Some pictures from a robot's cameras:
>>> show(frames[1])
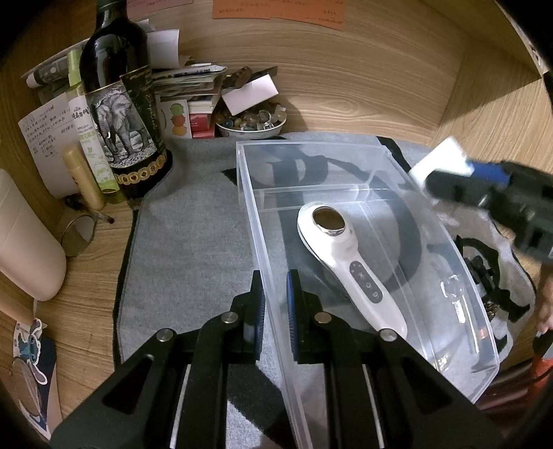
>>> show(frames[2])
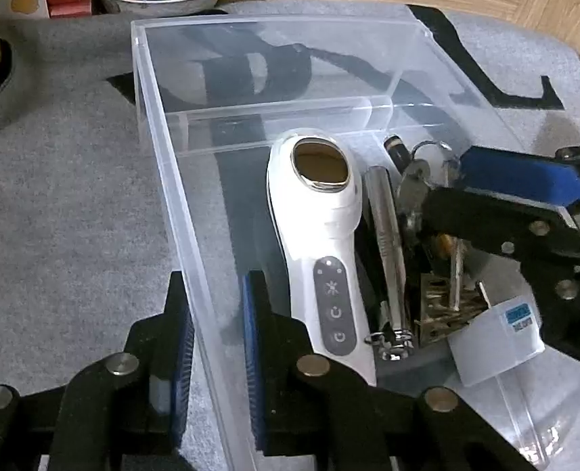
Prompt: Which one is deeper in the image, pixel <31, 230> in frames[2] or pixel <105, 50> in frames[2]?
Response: Farther: pixel <105, 50> in frames[2]

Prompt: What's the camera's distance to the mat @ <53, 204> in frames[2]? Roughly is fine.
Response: The camera is 7 inches from the mat @ <53, 204> in frames[2].

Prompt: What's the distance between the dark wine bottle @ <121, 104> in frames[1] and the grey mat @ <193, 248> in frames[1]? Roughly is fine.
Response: They're about 6 inches apart.

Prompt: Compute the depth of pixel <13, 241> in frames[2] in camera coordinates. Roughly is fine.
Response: Approximately 7 inches.

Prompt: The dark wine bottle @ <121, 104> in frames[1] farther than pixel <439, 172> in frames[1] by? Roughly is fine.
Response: Depth difference is 1 inch.

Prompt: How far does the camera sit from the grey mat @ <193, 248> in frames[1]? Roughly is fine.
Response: It's roughly 7 inches from the lens.

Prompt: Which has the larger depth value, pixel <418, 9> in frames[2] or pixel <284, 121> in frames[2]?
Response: Pixel <418, 9> in frames[2] sits farther back.

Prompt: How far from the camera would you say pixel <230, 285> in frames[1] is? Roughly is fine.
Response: I'd say 7 inches.

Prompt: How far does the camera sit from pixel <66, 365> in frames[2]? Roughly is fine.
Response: Pixel <66, 365> in frames[2] sits about 6 inches away.

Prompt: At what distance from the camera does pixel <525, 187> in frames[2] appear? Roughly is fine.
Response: That's 6 inches.

